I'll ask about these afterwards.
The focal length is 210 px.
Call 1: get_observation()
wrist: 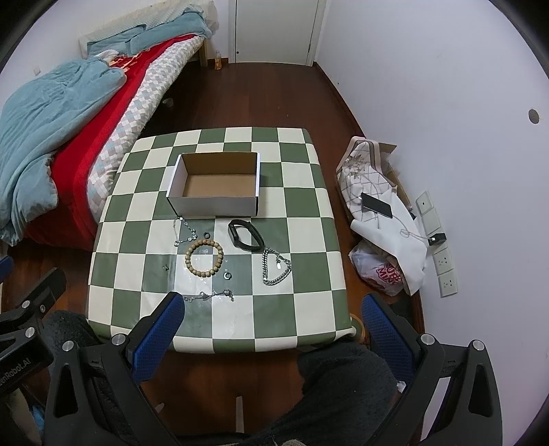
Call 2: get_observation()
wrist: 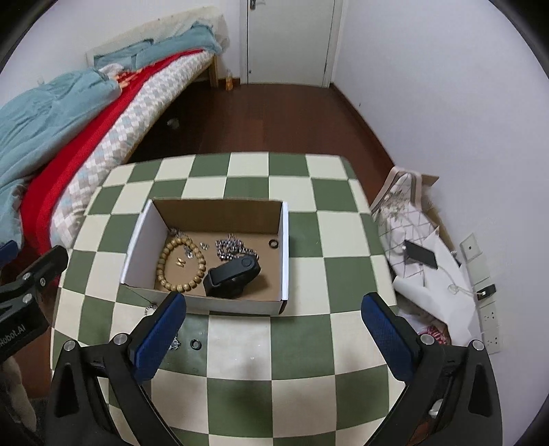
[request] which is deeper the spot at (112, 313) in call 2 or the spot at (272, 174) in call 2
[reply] the spot at (272, 174) in call 2
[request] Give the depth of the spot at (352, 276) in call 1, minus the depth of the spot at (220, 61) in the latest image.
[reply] -0.668 metres
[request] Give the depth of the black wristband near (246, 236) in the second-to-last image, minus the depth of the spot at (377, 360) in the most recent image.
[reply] 0.213 metres
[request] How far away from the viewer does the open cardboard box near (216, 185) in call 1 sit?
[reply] 0.474 metres
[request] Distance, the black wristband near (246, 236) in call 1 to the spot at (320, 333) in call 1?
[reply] 0.242 metres
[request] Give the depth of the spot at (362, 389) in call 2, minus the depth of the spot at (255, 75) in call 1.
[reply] -1.429 metres
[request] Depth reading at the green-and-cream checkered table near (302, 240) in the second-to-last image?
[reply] 0.436 metres
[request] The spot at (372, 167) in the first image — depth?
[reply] 0.898 metres
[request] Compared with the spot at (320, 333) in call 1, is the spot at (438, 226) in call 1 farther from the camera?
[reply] yes
